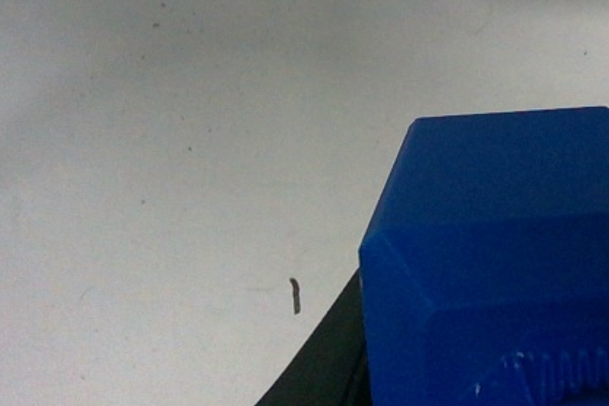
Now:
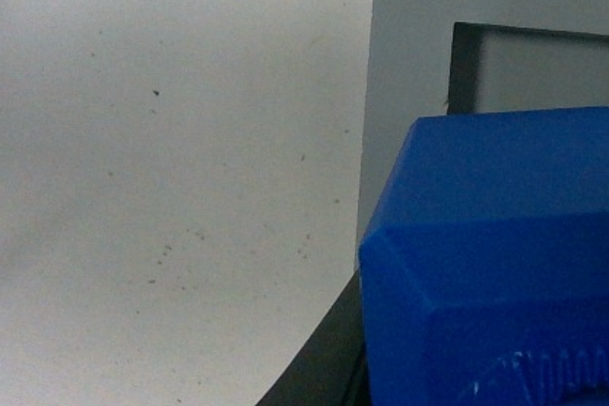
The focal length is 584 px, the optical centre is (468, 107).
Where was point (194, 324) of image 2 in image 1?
[201, 70]
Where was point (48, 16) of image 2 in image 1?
out of view
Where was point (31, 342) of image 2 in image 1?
[32, 91]
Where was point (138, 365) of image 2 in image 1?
[144, 114]
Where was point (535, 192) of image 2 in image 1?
on the gripper
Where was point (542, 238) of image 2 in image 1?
on the gripper
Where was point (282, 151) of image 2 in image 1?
out of view
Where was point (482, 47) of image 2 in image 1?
out of view
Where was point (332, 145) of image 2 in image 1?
out of view
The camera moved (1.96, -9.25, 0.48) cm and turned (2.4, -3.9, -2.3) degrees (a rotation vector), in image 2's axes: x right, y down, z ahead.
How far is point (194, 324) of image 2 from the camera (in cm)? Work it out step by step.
Match in image 1: (201, 70)
Lens distortion: small
Without the rotation = (201, 70) rotated by (-2.4, 3.9, 2.3) degrees = (249, 86)
Disparity in y = 86 − 324 = -238 px
Pixels from centre = 86 − 107 = -21 px
Depth = (focal length × move down − pixels from centre × move ahead) / disparity = (584 × (-9.25) − (-21) × 0.48) / (-238) = (-5402 − (-10.08)) / (-238) = -5391.92 / (-238) = 22.7 cm
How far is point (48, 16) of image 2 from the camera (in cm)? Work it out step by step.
Match in image 1: out of view, so can't triangulate
Depth ≈ 21.1 cm
